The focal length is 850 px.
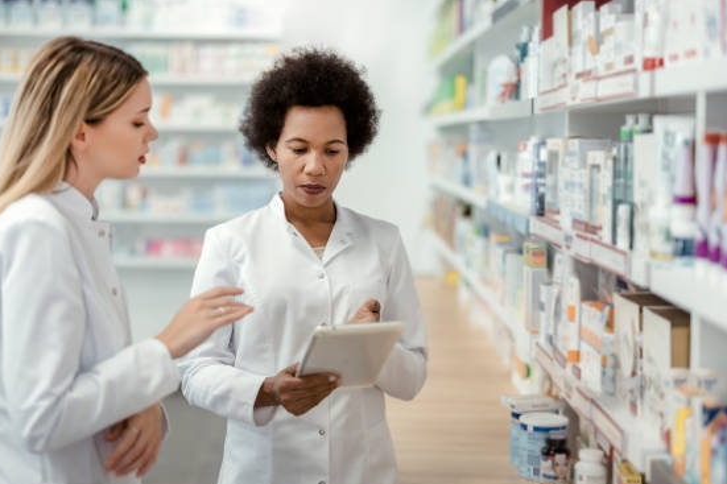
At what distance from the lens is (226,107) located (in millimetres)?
6833

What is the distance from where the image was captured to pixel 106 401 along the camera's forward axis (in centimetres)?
151

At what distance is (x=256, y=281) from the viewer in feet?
6.68

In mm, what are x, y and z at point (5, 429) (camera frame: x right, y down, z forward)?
(-672, 352, 1594)

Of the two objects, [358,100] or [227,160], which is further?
[227,160]

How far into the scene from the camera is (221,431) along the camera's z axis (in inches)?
220

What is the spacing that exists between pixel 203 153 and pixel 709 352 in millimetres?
5716

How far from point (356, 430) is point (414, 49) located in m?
5.87

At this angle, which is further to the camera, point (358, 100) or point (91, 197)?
point (358, 100)

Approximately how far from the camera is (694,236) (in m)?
1.53

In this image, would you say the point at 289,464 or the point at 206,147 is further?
the point at 206,147

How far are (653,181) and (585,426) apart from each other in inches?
40.8

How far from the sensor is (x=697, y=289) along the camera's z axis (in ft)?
4.54

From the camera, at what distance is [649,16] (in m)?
1.74

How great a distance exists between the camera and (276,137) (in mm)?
2223

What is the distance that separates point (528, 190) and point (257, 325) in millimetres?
1210

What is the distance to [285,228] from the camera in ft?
6.93

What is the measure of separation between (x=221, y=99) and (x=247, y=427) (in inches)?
209

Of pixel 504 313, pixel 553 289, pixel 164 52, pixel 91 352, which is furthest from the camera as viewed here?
pixel 164 52

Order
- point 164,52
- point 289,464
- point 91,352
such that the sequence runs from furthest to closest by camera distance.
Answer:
point 164,52, point 289,464, point 91,352

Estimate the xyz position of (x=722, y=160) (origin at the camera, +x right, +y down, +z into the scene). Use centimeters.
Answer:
(57, -13, 136)

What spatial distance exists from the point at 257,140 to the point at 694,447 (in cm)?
131

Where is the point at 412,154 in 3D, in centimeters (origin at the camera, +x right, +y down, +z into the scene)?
(43, -77, 760)
